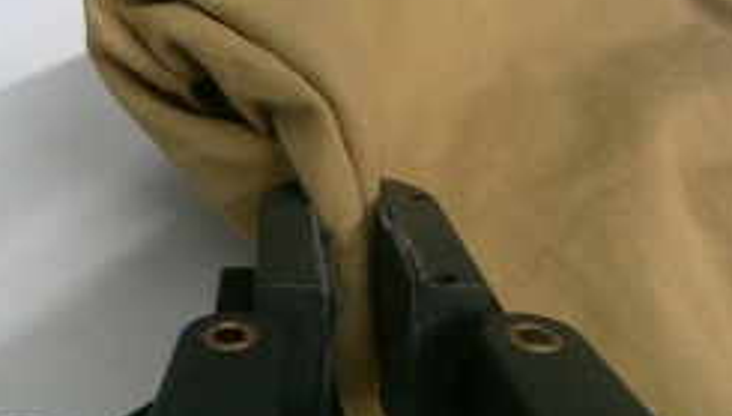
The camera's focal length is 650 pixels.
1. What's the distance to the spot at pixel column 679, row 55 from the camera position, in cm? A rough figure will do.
~19cm.
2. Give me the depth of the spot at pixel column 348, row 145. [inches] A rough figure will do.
~4in.
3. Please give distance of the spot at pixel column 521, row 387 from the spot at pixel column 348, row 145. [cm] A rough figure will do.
~4cm.
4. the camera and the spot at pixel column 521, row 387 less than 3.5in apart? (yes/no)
Yes.
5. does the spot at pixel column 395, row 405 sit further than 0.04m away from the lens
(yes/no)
Yes.
